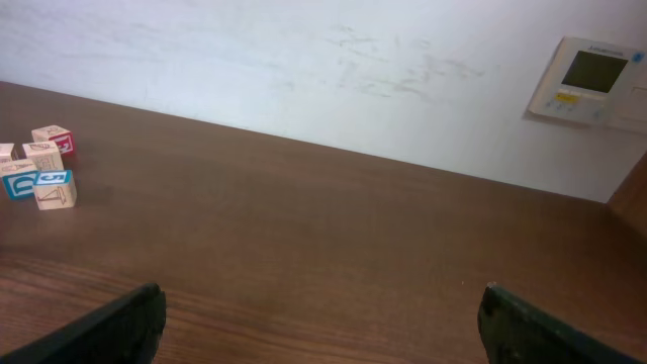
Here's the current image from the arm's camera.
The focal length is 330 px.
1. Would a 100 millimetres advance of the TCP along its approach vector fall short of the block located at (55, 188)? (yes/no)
yes
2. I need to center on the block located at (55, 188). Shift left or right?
left
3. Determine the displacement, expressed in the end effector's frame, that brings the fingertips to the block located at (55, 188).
left by 279 millimetres; down by 77 millimetres; forward by 231 millimetres
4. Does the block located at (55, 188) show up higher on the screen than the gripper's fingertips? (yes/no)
yes
